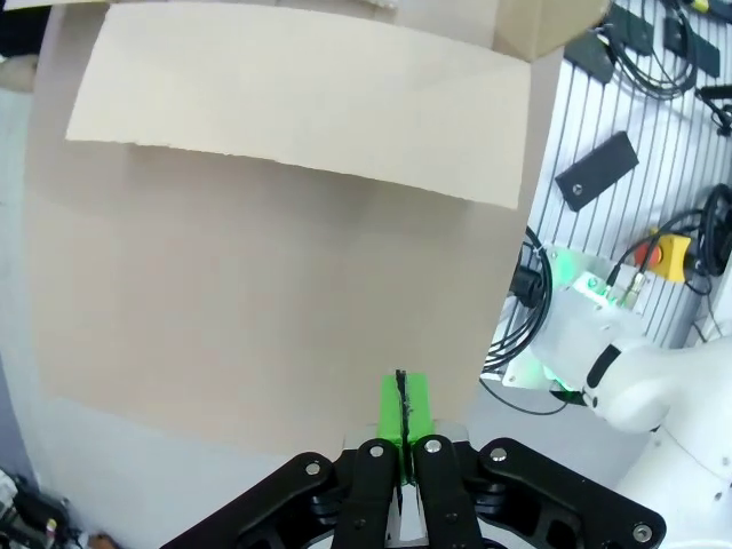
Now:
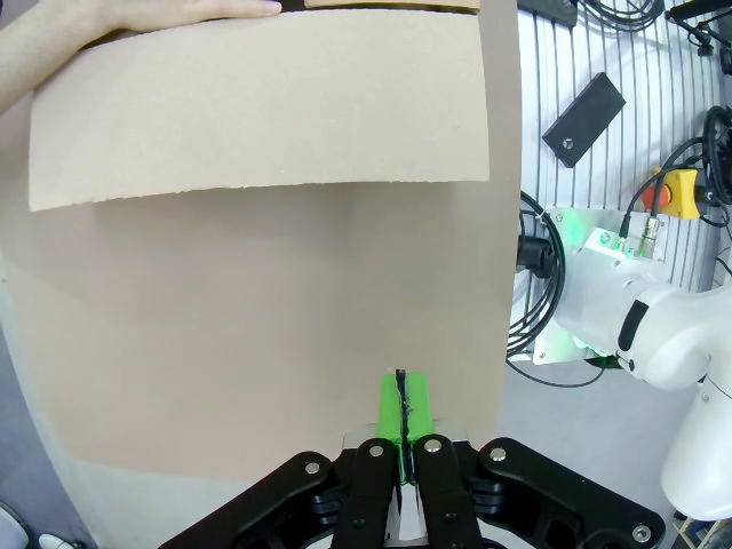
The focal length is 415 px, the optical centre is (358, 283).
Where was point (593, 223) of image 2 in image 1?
[584, 267]
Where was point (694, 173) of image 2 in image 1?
[688, 241]
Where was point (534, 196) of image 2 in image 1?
[536, 230]
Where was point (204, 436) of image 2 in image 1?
[188, 390]
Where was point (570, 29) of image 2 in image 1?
[603, 85]
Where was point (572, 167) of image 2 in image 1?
[576, 212]
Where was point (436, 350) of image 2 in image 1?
[421, 352]
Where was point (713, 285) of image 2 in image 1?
[684, 346]
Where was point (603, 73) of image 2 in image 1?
[624, 132]
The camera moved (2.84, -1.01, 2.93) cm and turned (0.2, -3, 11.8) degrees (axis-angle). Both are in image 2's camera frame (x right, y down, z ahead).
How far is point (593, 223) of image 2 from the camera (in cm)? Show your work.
Same point in image 1: (584, 267)
Lens distortion: too large to triangulate
Estimated depth: about 56.6 cm
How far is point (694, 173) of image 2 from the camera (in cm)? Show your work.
Same point in image 1: (688, 241)
Lens distortion: too large to triangulate
Estimated depth: about 54.6 cm
